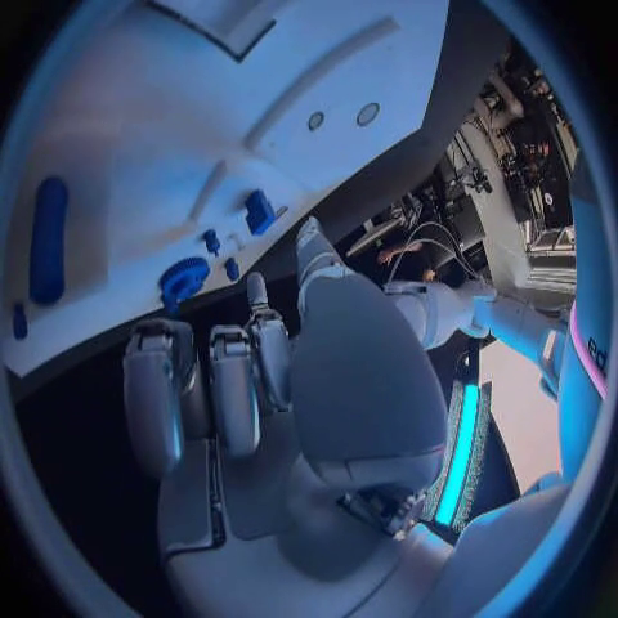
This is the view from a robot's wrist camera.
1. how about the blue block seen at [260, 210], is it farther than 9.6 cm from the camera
yes
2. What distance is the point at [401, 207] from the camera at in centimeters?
136.1
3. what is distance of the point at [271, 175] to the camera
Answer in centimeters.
12.6
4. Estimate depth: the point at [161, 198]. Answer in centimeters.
7.9
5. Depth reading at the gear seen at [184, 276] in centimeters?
16.4
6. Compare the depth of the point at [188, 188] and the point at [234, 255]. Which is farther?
point at [234, 255]
